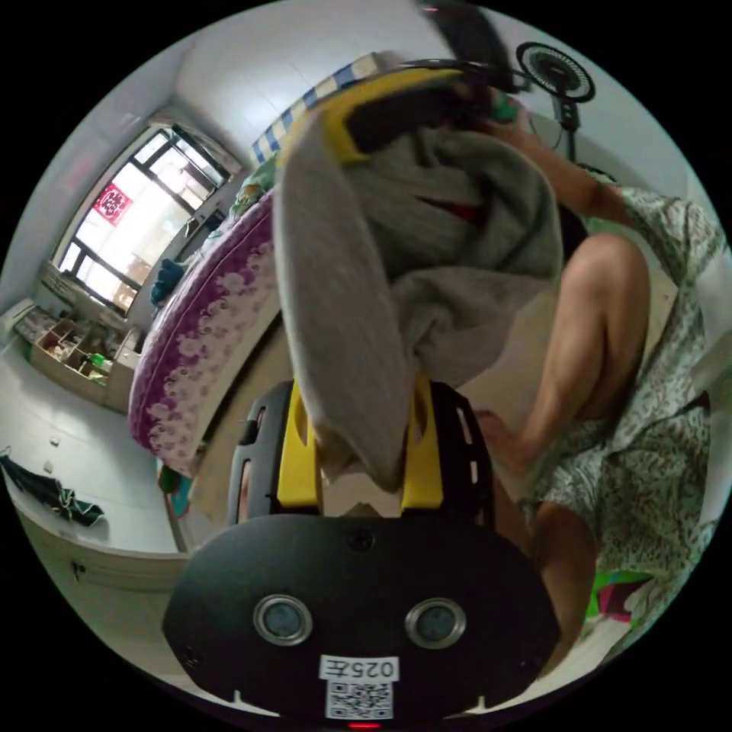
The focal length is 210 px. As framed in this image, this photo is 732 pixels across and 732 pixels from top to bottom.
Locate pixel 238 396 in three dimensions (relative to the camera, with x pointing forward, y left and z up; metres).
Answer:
(1.041, 0.724, -0.121)

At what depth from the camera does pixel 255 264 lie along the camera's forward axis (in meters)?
0.852

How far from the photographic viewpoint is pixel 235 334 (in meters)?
0.911

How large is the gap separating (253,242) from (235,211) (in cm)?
53.3

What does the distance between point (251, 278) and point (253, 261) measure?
0.281 ft

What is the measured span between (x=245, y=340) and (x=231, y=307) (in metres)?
0.177

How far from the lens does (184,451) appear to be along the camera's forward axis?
881mm

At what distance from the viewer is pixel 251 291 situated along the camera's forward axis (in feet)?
2.920

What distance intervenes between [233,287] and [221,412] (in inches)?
27.22

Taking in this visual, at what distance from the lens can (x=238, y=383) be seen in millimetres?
1061

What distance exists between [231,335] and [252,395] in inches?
12.87

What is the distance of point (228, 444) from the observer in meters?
0.978

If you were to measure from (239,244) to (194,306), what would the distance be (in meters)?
0.348

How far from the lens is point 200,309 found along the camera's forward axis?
759mm

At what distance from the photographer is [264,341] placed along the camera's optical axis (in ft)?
3.675

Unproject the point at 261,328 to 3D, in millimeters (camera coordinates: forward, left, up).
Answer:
(983, 549, 231)

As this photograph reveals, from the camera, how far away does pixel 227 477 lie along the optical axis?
928 mm

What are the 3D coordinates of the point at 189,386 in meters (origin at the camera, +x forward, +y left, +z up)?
(0.820, 0.880, -0.059)
